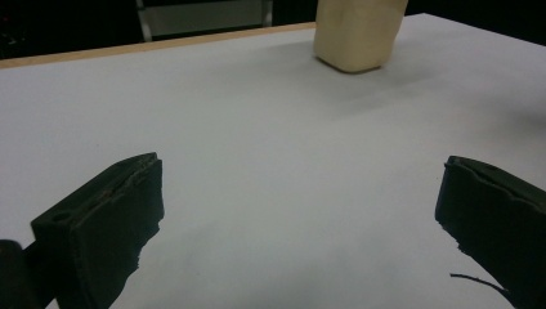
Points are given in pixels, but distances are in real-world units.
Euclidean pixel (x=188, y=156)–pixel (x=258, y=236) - 0.090 m.
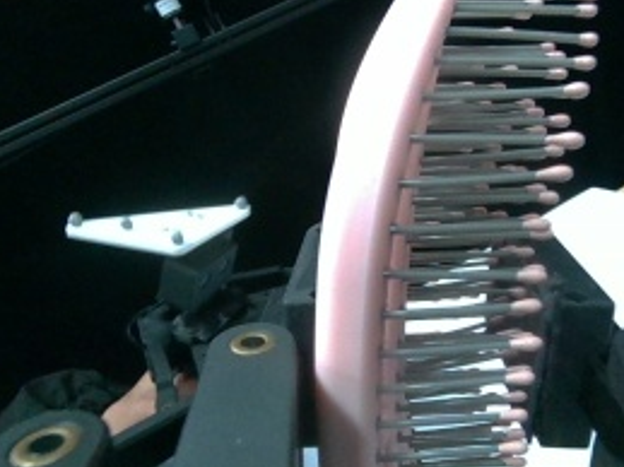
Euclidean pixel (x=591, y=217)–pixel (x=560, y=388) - 0.506 m.
